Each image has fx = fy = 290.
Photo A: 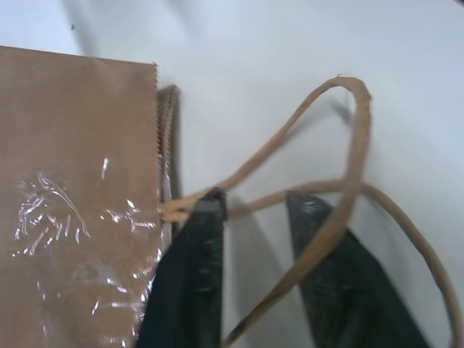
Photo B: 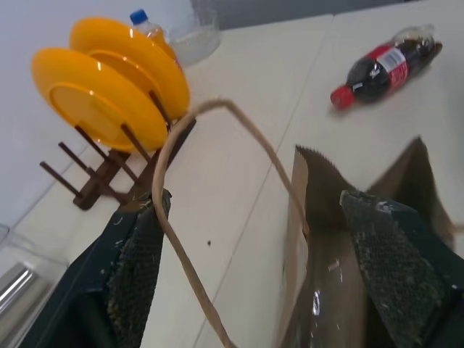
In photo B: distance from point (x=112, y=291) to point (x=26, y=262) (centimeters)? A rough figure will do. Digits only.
43
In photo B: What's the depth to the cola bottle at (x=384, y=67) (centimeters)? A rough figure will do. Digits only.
35
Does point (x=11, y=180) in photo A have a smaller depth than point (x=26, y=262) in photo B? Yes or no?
Yes
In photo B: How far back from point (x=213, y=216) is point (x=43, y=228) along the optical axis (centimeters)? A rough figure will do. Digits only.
9
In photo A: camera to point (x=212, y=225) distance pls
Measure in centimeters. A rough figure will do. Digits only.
8
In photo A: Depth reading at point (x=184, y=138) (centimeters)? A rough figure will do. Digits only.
13
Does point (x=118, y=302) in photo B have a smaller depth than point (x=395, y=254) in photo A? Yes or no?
Yes
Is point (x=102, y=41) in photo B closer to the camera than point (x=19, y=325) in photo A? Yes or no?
No
